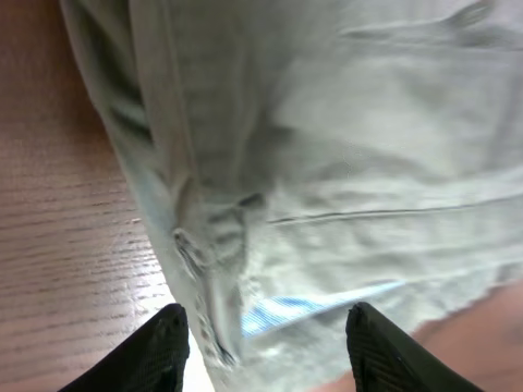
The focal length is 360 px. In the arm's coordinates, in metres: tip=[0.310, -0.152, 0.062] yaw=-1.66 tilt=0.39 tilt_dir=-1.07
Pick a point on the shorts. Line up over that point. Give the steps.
Shorts: at (375, 163)
Going straight down, the gripper lands at: (215, 235)
Gap right in the image ≈ 0.073 m
Gap up in the image ≈ 0.031 m
Image right, in the arm's axes = (cos(yaw), sin(yaw)) = (cos(-1.66), sin(-1.66)) = (-0.089, -0.996)
Image up, in the arm's axes = (-sin(yaw), cos(yaw)) = (0.996, -0.089)
Move = gap right × image right + gap up × image up = 0.073 × (-0.089, -0.996) + 0.031 × (0.996, -0.089) = (0.024, -0.075) m
Goal = tip + move = (0.310, -0.152) + (0.024, -0.075) = (0.334, -0.227) m
Distance to move = √(0.024² + (-0.075)²) = 0.079 m
Lined up before moving (within 0.02 m)? 0.079 ≥ 0.02, so no
